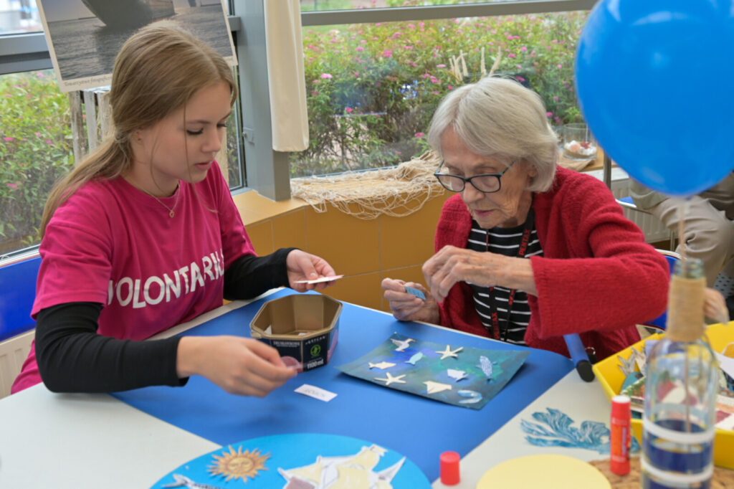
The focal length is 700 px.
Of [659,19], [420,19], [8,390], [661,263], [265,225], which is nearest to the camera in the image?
[659,19]

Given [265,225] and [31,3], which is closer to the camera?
[31,3]

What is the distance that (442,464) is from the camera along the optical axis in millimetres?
1010

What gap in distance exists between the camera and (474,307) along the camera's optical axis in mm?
1815

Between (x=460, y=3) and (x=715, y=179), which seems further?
(x=460, y=3)

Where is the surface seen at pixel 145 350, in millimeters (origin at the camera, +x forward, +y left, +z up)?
(1262, 402, -193)

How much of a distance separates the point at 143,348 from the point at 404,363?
51cm

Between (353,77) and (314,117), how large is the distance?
0.30m

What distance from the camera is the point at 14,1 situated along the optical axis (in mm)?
2445

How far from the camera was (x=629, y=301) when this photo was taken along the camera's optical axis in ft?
4.35

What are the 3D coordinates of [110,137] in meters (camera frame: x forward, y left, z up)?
(1.60, 0.59, 0.25)

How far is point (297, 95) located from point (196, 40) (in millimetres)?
1522

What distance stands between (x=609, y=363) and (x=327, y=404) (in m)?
0.51

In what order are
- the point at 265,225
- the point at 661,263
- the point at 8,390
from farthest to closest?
1. the point at 265,225
2. the point at 8,390
3. the point at 661,263

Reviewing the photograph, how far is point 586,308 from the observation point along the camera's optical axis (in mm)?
1309

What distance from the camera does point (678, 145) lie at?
913 millimetres

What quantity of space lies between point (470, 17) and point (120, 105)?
8.71 ft

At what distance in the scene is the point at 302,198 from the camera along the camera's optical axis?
3.29 metres

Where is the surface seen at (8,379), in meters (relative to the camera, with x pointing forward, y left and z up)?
(2.19, 1.13, -0.42)

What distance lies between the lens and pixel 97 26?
2.44m

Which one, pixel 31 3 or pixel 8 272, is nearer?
pixel 8 272

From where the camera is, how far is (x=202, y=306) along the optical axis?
1.72m

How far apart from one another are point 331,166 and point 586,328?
2.43 metres
